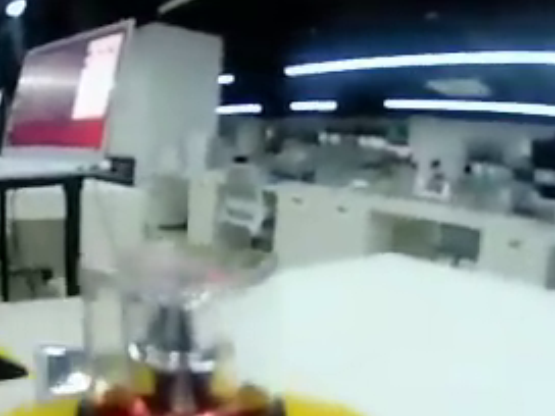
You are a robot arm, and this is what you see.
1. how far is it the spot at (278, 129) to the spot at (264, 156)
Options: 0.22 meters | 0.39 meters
0.39 meters
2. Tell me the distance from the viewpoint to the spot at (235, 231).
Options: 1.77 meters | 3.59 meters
3.59 meters
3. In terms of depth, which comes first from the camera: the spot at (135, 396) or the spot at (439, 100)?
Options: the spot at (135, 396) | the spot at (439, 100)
the spot at (135, 396)
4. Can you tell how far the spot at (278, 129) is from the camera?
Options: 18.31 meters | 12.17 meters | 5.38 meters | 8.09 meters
5.38 meters
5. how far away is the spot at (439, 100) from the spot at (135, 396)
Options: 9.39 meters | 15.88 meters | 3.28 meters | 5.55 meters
5.55 meters
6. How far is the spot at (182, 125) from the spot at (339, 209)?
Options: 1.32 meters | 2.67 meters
2.67 meters
